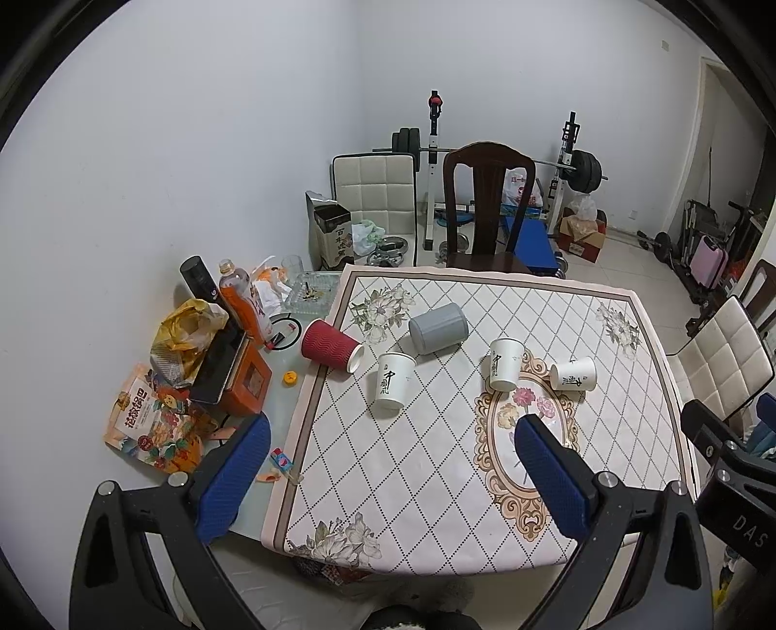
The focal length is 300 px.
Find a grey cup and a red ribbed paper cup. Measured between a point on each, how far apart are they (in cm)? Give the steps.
Grey cup: pixel (443, 326), depth ≈ 58.2 cm
Red ribbed paper cup: pixel (327, 346), depth ≈ 57.5 cm
Offset in the image plane ≈ 23.0 cm
Depth offset = 58.2 - 57.5 = 0.7 cm
Total distance = √(offset in the image plane² + depth offset²) = √(23.0² + 0.7²) = 23.0 cm
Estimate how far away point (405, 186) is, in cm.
133.3
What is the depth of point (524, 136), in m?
1.788
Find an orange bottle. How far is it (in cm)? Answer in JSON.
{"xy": [235, 285], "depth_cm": 54.0}
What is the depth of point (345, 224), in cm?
115.4
